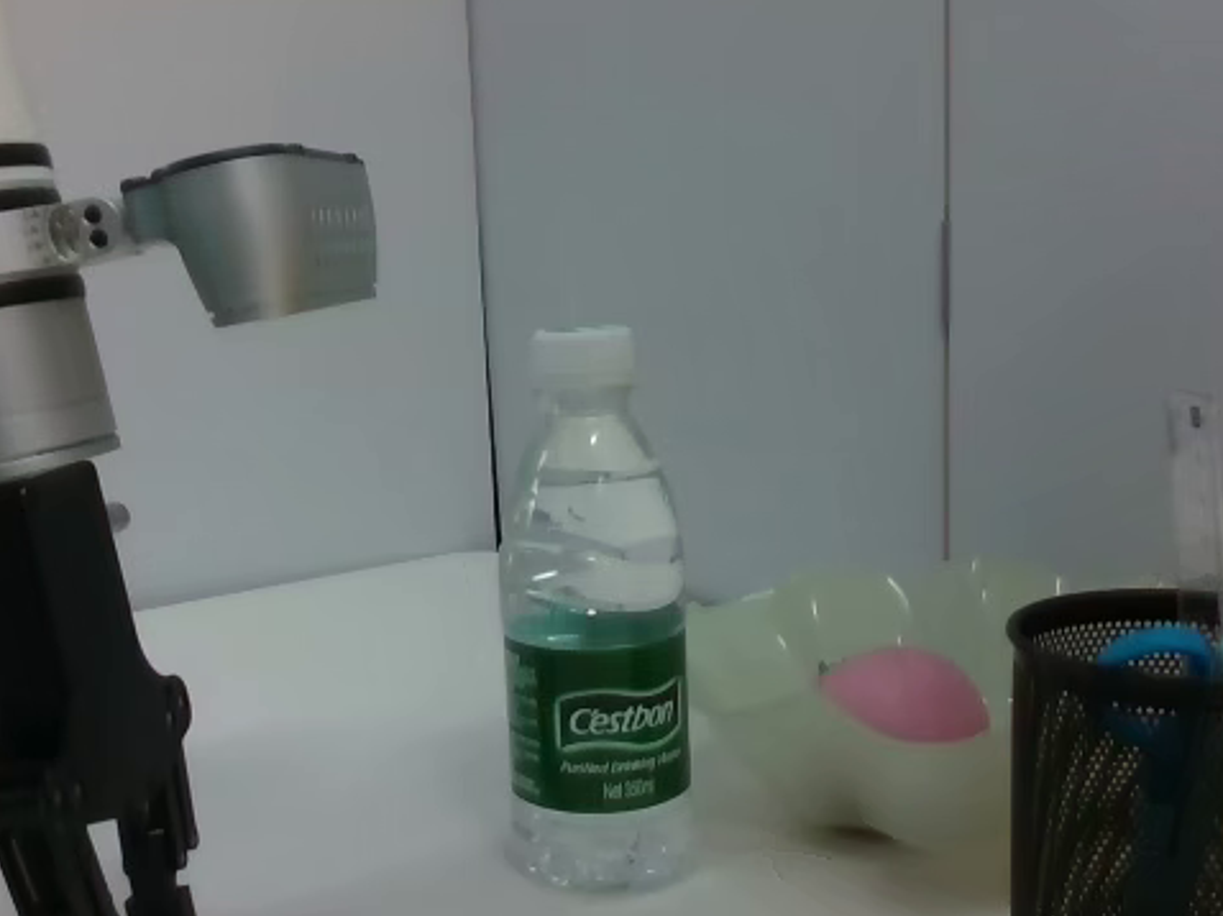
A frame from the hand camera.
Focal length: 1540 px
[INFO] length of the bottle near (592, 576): 17.6 cm
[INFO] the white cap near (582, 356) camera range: 47.2 cm
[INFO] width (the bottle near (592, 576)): 5.6 cm
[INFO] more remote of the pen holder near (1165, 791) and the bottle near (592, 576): the bottle
